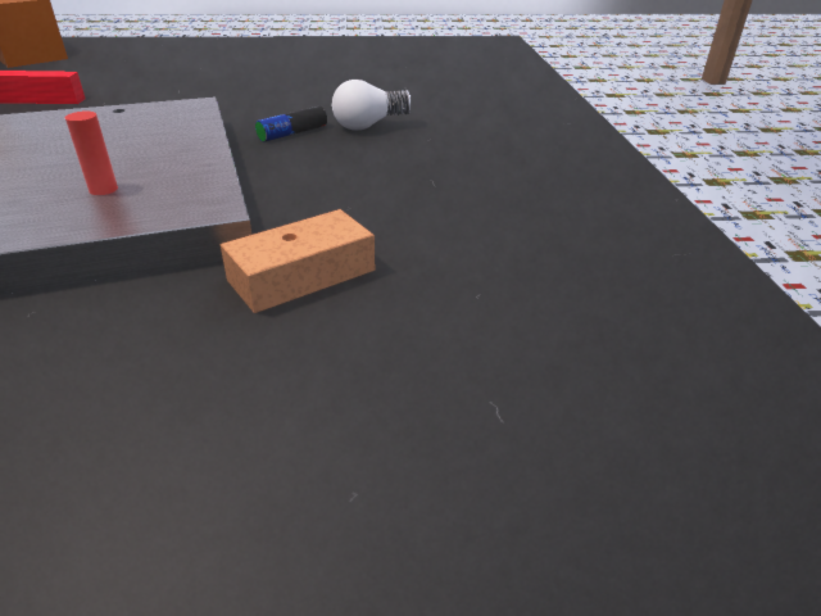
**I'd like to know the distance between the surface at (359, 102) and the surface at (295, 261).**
Roughly 0.195 meters

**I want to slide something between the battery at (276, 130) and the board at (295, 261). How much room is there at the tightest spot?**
Roughly 0.144 meters

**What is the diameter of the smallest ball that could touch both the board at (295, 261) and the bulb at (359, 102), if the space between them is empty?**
Roughly 0.146 meters

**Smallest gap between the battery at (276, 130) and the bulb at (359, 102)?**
Roughly 0.006 meters

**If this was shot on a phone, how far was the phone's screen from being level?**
Roughly 54 degrees

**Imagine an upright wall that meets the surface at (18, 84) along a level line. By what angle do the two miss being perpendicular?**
Roughly 90 degrees

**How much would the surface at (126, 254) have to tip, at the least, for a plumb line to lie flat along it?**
Roughly 0 degrees

